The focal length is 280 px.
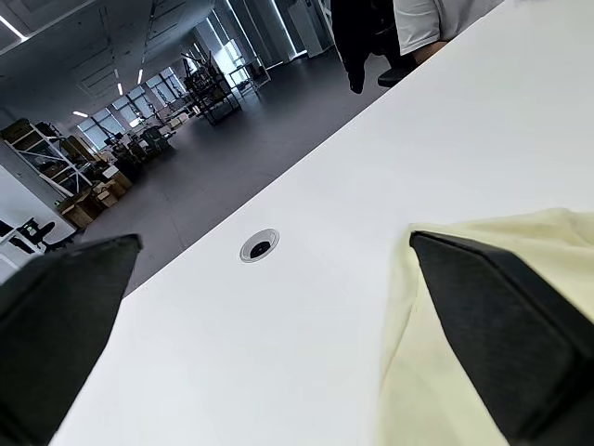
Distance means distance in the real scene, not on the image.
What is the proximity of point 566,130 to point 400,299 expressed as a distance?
0.252 metres

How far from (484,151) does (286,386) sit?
0.323 m

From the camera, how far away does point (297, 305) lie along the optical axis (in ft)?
0.919

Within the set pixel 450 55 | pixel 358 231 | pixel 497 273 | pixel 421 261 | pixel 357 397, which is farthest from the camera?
pixel 450 55

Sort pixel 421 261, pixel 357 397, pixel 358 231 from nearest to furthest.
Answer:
pixel 421 261 → pixel 357 397 → pixel 358 231

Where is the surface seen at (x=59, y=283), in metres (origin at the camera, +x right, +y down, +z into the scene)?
(-0.053, 0.011, 0.063)

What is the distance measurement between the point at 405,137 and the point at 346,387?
14.83 inches

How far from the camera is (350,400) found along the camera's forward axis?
0.614 ft

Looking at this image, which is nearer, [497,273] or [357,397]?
[497,273]

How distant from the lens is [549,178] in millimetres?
246

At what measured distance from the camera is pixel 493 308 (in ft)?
0.203

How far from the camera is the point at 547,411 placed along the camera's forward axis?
0.156 ft

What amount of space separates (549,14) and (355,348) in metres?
0.705

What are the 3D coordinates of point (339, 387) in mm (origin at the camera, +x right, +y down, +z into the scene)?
(30, 107, 197)

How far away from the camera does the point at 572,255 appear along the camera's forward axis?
18.4cm

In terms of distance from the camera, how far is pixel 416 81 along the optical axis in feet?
1.874

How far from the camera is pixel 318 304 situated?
26.7 centimetres

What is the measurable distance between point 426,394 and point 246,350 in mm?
160

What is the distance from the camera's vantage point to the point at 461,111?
411 mm

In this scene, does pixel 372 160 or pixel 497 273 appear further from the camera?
pixel 372 160

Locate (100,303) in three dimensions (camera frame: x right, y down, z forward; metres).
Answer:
(-0.054, 0.019, 0.078)

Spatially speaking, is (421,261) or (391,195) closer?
(421,261)

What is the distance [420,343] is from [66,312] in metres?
0.195
